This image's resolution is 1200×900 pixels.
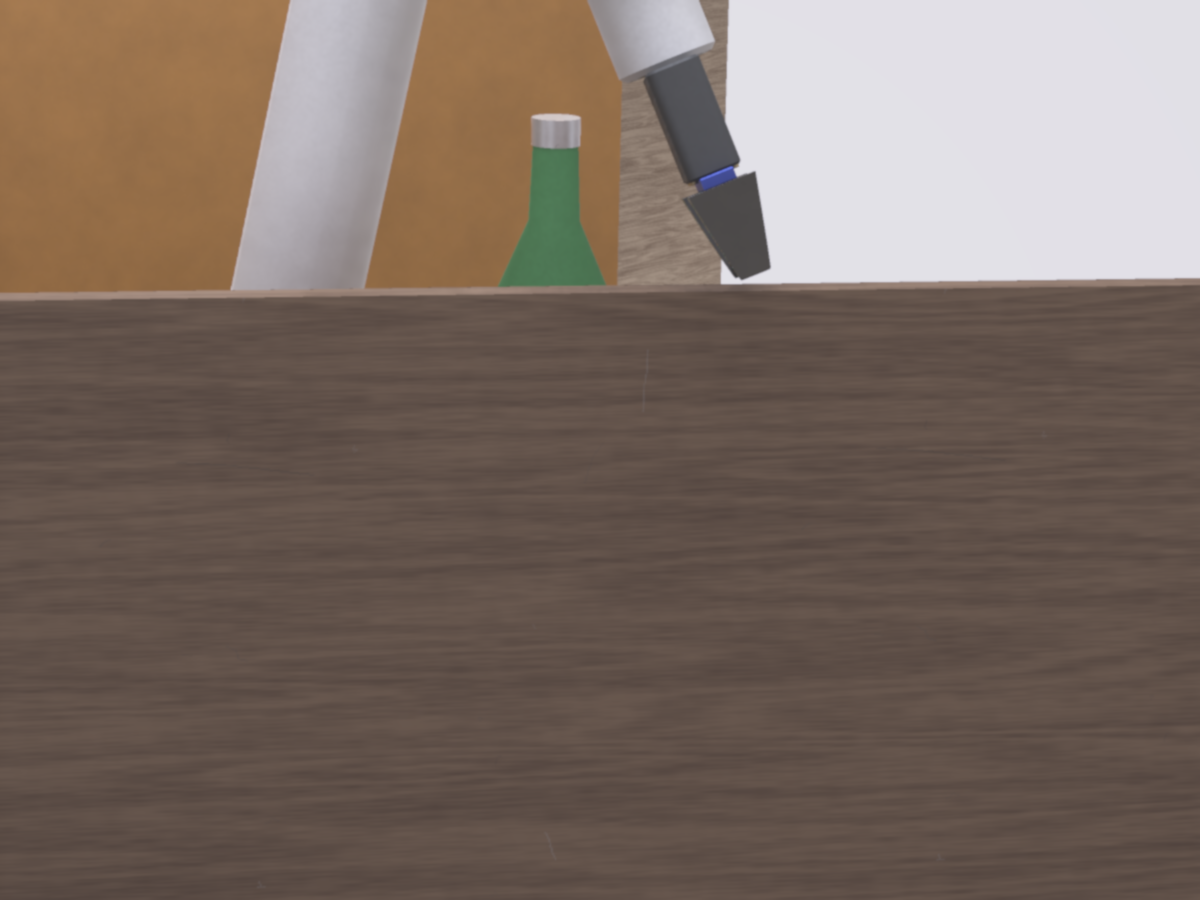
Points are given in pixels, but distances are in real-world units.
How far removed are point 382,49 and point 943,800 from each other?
48.6 cm

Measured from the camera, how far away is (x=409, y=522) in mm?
2016

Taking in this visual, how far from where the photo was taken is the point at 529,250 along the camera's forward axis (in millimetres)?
2494

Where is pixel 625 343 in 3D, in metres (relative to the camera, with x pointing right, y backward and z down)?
(0.013, -2.017, -0.053)

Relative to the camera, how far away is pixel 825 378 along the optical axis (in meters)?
2.04

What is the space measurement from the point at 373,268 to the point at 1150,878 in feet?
6.47

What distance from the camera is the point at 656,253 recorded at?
7.91 metres

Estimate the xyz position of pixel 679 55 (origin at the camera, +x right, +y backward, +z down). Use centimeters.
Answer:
(3.9, -198.0, -19.2)

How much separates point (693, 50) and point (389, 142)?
22.8 centimetres

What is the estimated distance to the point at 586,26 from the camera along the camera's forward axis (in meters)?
3.98

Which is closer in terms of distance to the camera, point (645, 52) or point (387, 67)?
point (645, 52)

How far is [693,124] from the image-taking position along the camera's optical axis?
196.6cm

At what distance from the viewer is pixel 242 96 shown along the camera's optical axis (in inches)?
154.87

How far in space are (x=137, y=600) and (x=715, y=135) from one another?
1.193 ft

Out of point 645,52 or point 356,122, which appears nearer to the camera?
point 645,52

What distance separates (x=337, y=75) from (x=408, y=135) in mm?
1866

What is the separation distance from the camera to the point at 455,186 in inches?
157.19

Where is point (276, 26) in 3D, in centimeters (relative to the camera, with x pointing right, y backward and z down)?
(-31.2, -392.5, -40.9)

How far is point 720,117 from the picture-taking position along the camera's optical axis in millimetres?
1968

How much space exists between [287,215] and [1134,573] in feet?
1.57
